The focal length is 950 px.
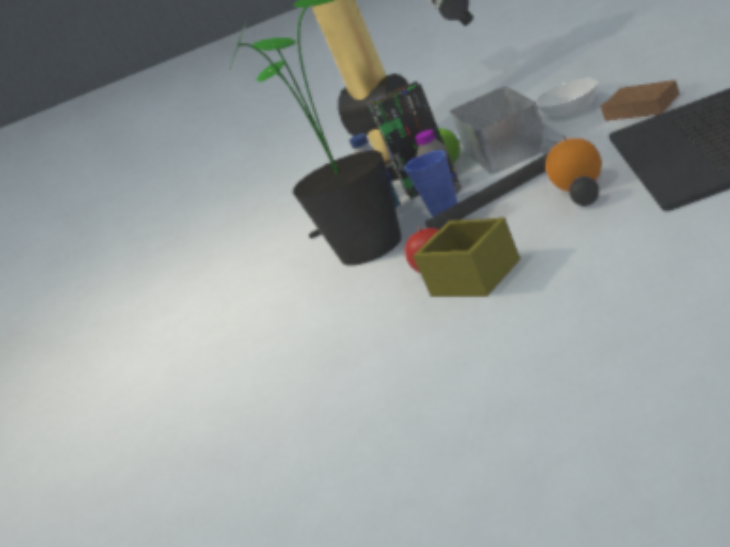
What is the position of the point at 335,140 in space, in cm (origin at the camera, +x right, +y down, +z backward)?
(-6.5, -30.5, -218.2)

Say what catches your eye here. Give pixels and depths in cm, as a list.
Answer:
- cup (433, 181): 147.7 cm
- hammer (493, 190): 146.1 cm
- bin (503, 136): 156.0 cm

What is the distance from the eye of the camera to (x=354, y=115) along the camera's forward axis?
1.734 metres

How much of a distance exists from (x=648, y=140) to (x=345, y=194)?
467 millimetres

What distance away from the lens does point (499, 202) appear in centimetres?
146.4

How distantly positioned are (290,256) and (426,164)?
28.4cm

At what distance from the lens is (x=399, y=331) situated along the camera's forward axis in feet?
3.983

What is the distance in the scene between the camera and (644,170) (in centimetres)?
132.1

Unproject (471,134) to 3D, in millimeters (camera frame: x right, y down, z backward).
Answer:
(181, -236, -1599)

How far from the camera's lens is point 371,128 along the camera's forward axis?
1.741 metres

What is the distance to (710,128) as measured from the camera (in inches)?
53.29

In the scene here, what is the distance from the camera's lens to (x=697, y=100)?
1.475 metres

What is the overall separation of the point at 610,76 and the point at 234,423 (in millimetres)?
1055

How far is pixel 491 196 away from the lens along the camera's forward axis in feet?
4.792
